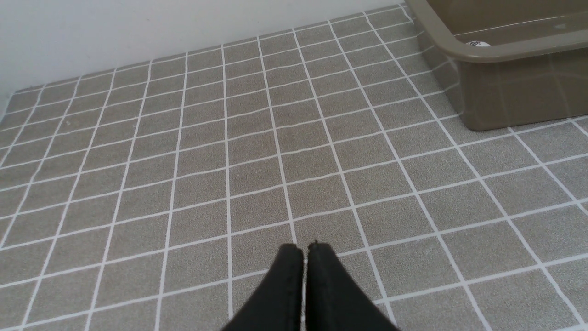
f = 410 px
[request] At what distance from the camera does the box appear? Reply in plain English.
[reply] Depth: 31.0 centimetres.
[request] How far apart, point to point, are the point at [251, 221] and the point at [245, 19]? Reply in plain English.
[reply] Just about 32.9 centimetres.
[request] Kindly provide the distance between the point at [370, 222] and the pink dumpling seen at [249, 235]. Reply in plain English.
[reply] This image doesn't seem to have a pink dumpling in it.
